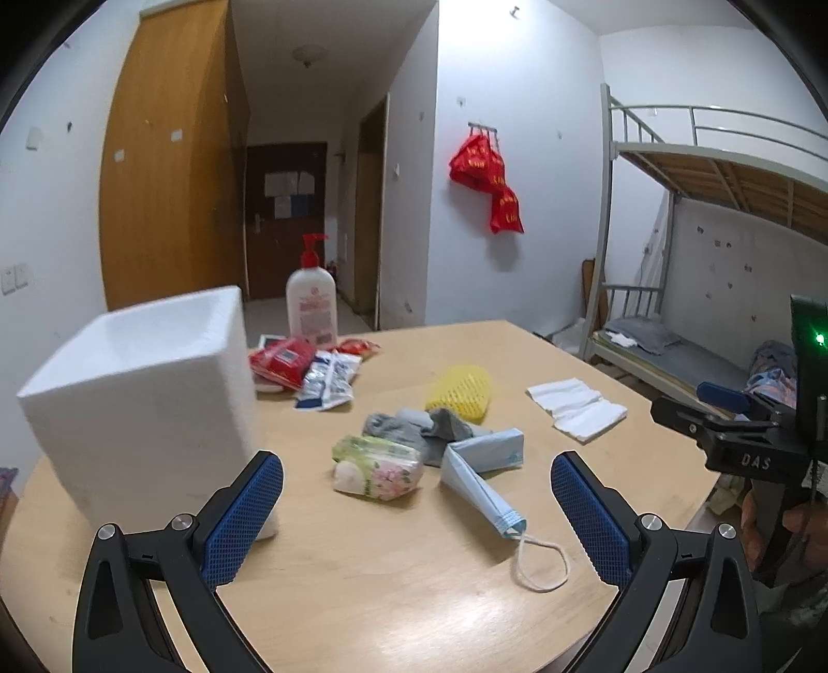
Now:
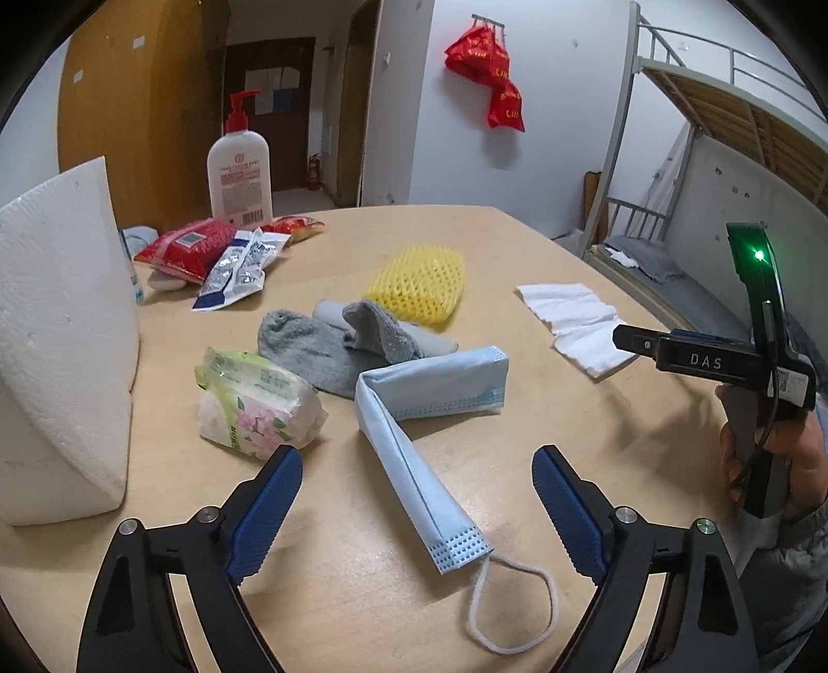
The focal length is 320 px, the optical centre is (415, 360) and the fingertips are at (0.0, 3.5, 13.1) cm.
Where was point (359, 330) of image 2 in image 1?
[438, 423]
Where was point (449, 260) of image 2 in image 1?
[479, 374]
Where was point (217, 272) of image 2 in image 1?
[310, 382]
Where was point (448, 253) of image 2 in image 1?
[478, 369]
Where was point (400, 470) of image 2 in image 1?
[476, 487]
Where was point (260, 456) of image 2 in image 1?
[383, 497]
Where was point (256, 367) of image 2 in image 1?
[384, 444]
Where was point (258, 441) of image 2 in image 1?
[387, 486]
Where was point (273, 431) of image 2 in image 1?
[400, 478]
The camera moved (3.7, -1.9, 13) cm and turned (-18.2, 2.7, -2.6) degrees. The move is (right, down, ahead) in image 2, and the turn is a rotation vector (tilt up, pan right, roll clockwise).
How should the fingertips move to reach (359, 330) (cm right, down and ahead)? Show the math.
Same point in image 1: (438, 423)
Lens distortion: small
Corrected for the turn = (438, 423) rotated by (18.2, -2.7, 2.6) degrees = (422, 321)
Disparity in x = 422 − 359 = 63 px
Pixels from centre = 422 − 415 = 7 px
Depth = (focal length × move right − pixels from centre × move ahead) / disparity = (320 × 3.7 − 7 × 13) / 63 = (1184 − 91) / 63 = 1093 / 63 = 17.3 cm
Right of the camera = (x − centre x) × depth / focal length = (359 − 415) × 17.3 / 320 = -3.0 cm
Down from the camera = (y − centre y) × depth / focal length = (330 − 360) × 17.3 / 320 = -1.6 cm
Offset = (right, down, depth) − fingertips = (-3.0, -1.6, 17.3) − (0.0, 3.5, 13.1) = (-3.0, -5.1, 4.2) cm
Would the fingertips close on that exact spot? no
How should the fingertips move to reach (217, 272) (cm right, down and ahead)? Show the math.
Same point in image 1: (310, 382)
Lens distortion: too large to triangulate
Depth ≈ 26.1 cm
Right of the camera ≈ -19.5 cm
Down from the camera ≈ -8.6 cm
Offset = (right, down, depth) − fingertips = (-19.5, -8.6, 26.1) − (0.0, 3.5, 13.1) = (-19.5, -12.1, 13.0) cm
Would the fingertips close on that exact spot? no
